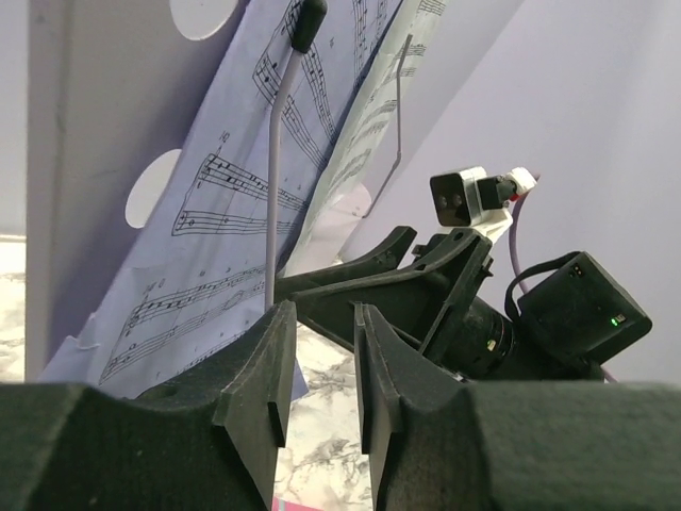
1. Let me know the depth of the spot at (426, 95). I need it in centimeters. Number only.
93.8
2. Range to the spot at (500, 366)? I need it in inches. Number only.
10.8
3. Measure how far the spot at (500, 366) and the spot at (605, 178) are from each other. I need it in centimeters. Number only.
64.3
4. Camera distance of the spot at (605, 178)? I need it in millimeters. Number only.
751
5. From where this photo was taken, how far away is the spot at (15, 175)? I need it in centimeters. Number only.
64.8
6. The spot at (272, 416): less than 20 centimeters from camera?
yes
